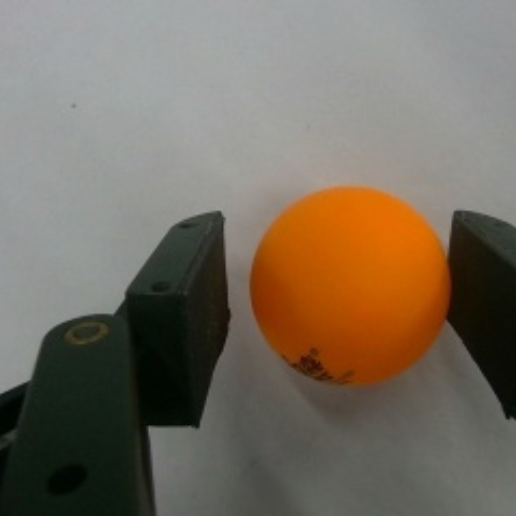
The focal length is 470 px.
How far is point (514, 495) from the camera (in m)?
0.112
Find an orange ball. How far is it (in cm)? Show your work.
Pixel: (351, 278)
Edges: (250, 285), (448, 285)
Span in pixels = 448 − 250 = 198 px
True span ≈ 3.6 cm
Depth = focal length × true span / span in pixels = 470 × 3.6 / 198 = 8.5 cm
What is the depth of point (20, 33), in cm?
12.3
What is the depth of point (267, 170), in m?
0.119
